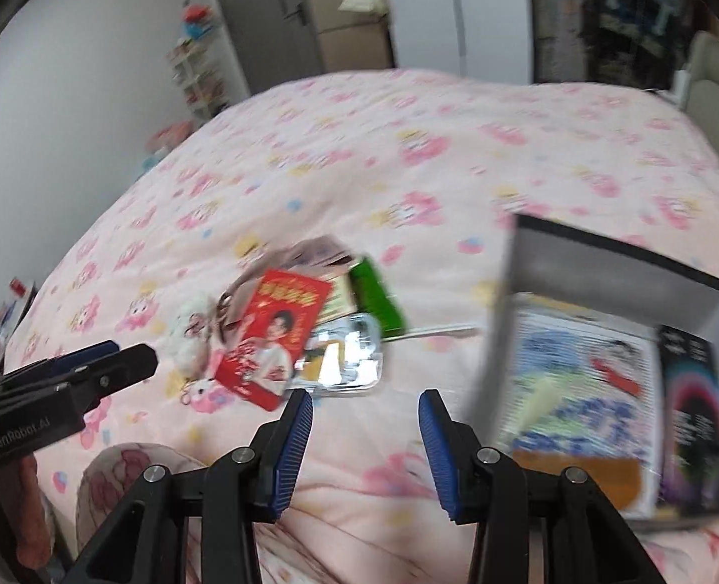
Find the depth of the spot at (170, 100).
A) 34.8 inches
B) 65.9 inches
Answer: B)
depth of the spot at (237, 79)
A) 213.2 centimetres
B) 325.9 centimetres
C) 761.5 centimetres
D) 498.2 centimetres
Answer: A)
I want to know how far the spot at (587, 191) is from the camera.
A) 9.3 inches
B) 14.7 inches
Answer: B)
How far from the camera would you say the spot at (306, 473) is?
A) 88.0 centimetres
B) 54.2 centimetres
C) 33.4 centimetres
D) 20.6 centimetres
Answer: D)
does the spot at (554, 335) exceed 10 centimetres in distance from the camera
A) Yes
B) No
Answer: A)
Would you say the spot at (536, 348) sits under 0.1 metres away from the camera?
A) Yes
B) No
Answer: B)
